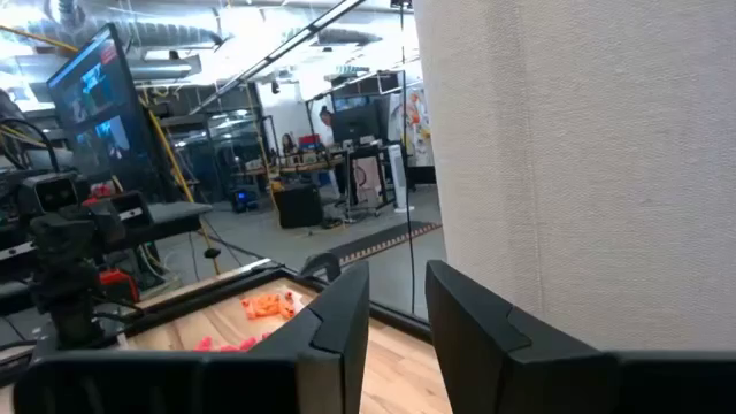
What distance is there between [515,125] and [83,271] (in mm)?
669

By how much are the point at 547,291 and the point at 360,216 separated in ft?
15.723

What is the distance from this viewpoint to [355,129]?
15.753ft

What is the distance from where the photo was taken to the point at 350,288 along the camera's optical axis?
84 millimetres

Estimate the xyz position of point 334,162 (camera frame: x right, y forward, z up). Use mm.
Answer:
(-433, 4819, 597)

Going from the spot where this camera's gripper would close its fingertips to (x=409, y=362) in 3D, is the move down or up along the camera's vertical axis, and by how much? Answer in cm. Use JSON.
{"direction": "down", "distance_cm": 16.3}

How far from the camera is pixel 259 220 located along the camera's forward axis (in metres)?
5.114

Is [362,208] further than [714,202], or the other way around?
[362,208]

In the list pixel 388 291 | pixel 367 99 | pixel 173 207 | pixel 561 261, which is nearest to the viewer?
pixel 561 261

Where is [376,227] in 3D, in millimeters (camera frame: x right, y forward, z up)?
(102, 4312, -206)

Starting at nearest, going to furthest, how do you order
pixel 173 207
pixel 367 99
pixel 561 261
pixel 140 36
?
pixel 561 261 < pixel 173 207 < pixel 140 36 < pixel 367 99

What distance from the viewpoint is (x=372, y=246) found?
3666mm

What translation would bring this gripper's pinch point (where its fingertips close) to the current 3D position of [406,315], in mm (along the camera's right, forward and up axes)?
(43, 410, -129)

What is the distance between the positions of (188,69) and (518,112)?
4818 millimetres

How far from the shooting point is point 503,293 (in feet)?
0.537

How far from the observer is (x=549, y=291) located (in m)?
0.144

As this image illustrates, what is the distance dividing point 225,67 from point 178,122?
0.838 metres

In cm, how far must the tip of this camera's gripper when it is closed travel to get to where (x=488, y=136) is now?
7.5

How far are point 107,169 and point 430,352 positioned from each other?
1.209 m

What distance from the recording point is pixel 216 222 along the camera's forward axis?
16.814 ft

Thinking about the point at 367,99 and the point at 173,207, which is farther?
the point at 367,99

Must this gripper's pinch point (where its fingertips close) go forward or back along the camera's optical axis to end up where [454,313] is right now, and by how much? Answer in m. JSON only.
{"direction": "back", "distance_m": 0.028}

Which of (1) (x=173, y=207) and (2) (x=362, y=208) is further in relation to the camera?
(2) (x=362, y=208)

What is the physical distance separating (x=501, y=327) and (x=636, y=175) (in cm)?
8.8

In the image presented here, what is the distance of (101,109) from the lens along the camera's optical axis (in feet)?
3.594

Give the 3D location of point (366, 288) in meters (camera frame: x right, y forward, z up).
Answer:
(0.000, 0.085, -0.018)

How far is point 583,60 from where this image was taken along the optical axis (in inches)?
4.69
